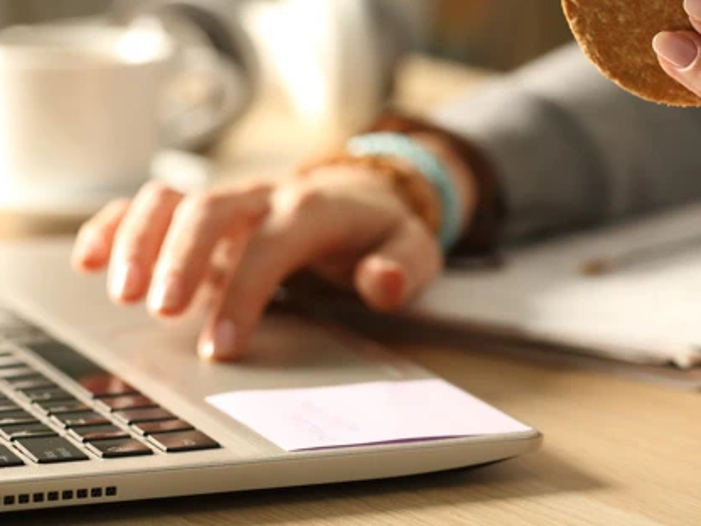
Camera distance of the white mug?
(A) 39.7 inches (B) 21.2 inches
A

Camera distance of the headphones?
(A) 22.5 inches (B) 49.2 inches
B

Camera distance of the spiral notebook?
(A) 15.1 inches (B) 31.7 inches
B

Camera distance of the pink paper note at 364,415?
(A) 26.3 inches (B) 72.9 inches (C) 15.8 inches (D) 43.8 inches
A

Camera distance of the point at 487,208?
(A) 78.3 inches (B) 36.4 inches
B

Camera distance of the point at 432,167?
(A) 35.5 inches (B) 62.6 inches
A

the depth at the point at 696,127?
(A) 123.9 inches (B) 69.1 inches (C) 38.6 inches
C

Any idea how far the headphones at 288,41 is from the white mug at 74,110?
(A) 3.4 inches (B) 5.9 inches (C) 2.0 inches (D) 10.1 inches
D

